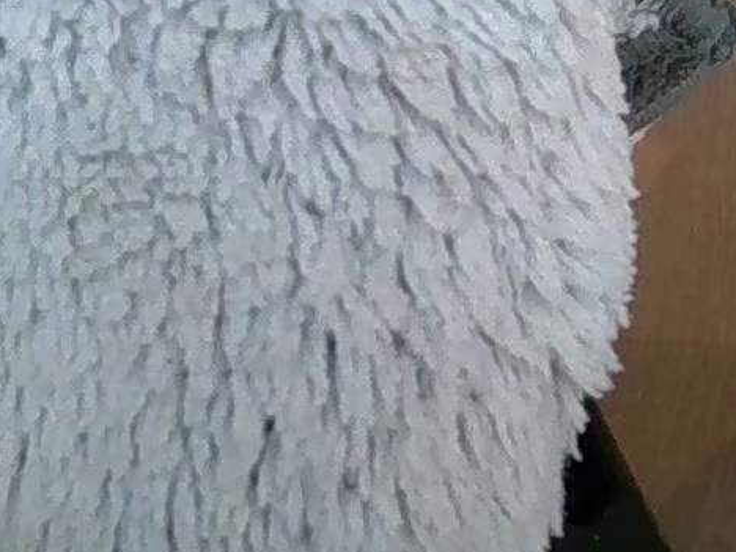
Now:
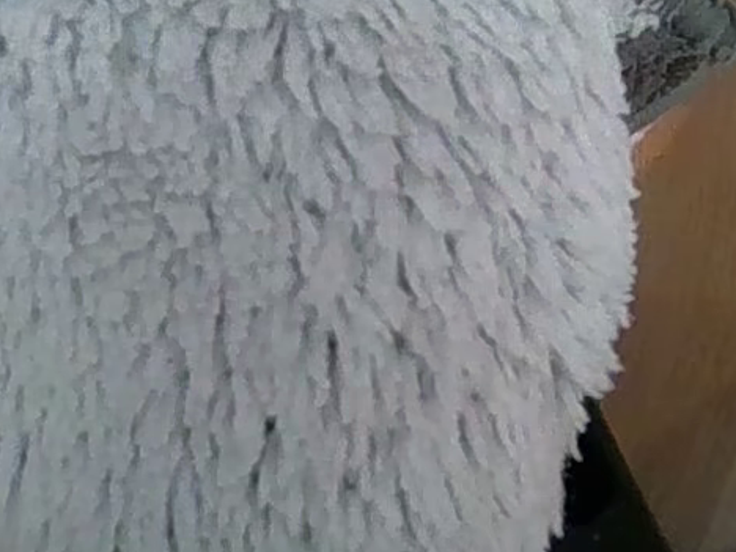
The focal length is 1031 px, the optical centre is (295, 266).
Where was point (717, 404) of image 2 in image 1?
[725, 458]
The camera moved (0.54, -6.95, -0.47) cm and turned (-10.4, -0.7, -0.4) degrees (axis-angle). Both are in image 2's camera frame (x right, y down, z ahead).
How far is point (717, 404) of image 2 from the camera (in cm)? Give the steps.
In image 1: (725, 458)
Lens distortion: small
Corrected for the turn = (725, 458) rotated by (10.4, 0.7, 0.4) degrees = (732, 272)
Shift in y = 272 - 404 = -132 px
Pixels from centre = 272 - 266 = 6 px
Depth = (focal length * move down - pixels from centre * move ahead) / shift = (1031 * (-6.95) - 6 * (-0.47)) / (-132) = (-7165.45 - (-2.82)) / (-132) = -7162.63 / (-132) = 54.3 cm
